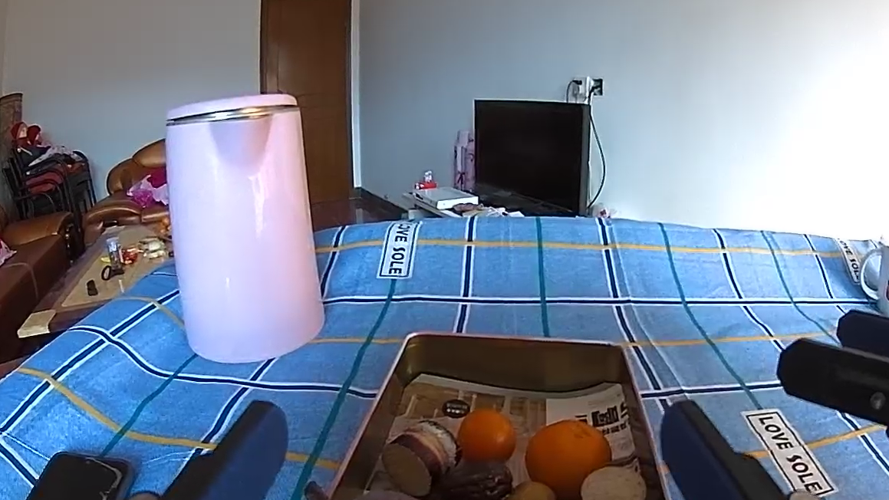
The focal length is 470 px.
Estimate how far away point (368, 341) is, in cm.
39.7
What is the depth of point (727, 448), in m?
0.08
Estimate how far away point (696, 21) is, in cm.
129.3
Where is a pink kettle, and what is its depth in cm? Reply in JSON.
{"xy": [242, 228], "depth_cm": 33.5}
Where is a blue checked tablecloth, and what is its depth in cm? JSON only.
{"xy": [639, 286], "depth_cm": 48.5}
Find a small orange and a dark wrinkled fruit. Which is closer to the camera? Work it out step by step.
Small orange: pixel (487, 433), depth ≈ 25.1 cm
Dark wrinkled fruit: pixel (475, 487), depth ≈ 21.4 cm
Depths: 21.4 < 25.1
Closer to the camera: dark wrinkled fruit
